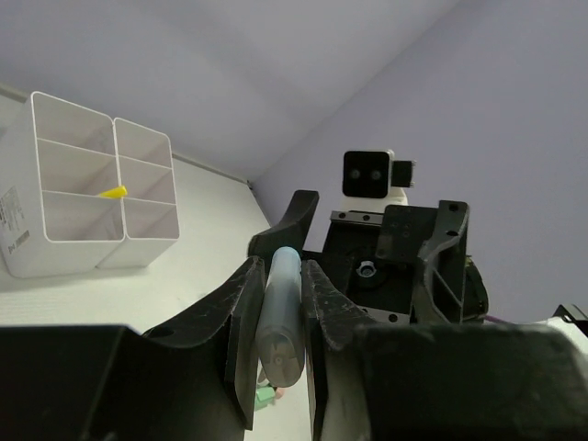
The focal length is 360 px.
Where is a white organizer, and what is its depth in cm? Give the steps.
Location: (60, 229)
Edges: (50, 96), (65, 273)
Size in pixels = sqrt((65 - 50)**2 + (273 - 96)**2) = 178 px
Physical size ~ 19.4 cm
Depth = focal length * physical size / size in pixels = 360 * 19.4 / 178 = 39.2 cm
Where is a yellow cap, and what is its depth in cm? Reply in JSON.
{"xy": [119, 192], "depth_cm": 42.6}
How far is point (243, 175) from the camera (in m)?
1.053
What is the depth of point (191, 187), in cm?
77.7
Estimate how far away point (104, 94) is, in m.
0.631
